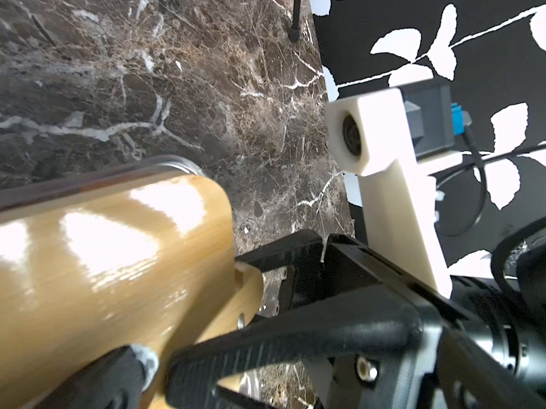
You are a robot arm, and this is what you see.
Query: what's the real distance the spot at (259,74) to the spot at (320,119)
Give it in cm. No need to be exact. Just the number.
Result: 18
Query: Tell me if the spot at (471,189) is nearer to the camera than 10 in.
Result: no
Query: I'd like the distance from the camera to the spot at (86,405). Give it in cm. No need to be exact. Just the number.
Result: 7
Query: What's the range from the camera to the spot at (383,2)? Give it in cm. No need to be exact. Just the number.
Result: 54
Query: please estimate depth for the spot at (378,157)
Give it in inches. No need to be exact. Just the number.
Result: 5
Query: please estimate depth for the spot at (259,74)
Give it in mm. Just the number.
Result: 363
